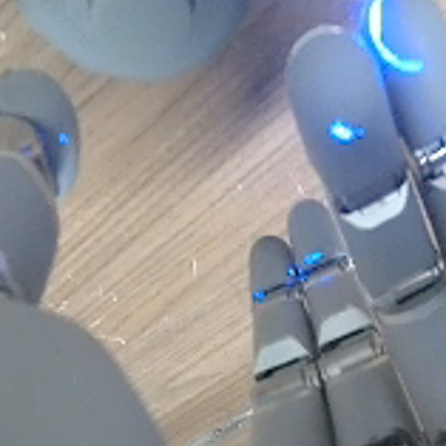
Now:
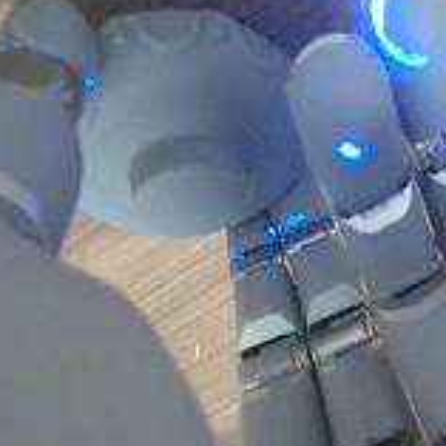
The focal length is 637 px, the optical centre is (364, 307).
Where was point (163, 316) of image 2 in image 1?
[156, 218]
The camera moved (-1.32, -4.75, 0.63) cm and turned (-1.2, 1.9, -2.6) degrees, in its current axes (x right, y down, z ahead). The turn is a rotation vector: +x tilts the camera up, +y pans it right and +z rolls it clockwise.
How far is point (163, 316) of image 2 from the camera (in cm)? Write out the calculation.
In image 1: (156, 218)
Lens distortion: small, but non-square pixels can throw off triangulation
Depth ≈ 25.6 cm
